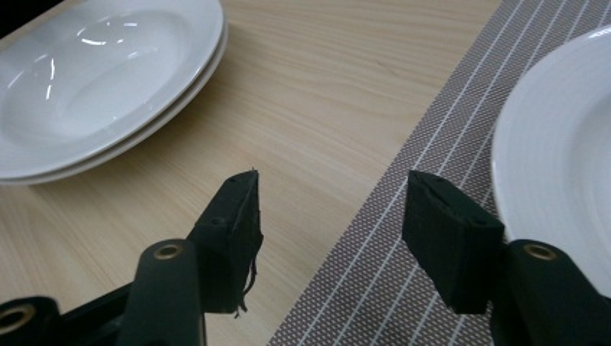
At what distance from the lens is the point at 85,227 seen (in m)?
0.20

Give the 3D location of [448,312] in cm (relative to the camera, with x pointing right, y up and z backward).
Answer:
(6.2, -6.0, -13.5)

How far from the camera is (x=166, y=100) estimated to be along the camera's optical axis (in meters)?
0.19

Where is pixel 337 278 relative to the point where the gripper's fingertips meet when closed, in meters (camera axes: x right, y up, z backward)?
(0.007, -0.045, -0.039)

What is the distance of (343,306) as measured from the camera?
5.68 inches

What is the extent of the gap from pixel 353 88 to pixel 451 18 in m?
0.10

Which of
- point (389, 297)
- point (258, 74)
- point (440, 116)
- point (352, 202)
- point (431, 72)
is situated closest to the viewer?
point (389, 297)

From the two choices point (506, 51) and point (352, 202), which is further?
point (506, 51)

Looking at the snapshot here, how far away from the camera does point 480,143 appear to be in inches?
6.96

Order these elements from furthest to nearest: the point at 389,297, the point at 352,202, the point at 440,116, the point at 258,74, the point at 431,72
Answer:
1. the point at 258,74
2. the point at 431,72
3. the point at 440,116
4. the point at 352,202
5. the point at 389,297

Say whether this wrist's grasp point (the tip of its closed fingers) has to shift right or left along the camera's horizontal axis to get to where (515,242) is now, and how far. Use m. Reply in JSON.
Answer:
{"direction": "right", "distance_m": 0.038}

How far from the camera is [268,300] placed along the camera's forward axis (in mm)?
153

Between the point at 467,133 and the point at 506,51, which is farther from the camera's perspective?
the point at 506,51

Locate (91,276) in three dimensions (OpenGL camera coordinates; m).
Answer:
(-0.123, -0.060, -0.179)

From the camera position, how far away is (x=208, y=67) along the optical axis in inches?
8.18

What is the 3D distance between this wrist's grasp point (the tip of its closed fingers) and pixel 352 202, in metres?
0.06

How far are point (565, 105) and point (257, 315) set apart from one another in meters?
0.17

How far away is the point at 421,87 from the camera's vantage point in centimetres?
21.0

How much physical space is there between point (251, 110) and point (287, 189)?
0.08 m

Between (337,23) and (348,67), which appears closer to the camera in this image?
(348,67)

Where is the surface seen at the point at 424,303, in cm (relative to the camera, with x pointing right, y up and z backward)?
(5.3, -5.8, -13.8)

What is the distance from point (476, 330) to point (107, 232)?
0.21 meters

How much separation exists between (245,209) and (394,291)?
95mm

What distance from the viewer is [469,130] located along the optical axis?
0.600 feet

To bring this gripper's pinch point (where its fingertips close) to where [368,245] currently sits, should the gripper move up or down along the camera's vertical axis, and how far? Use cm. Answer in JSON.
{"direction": "down", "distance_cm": 3.0}

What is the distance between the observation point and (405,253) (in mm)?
152

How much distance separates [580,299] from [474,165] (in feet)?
0.41
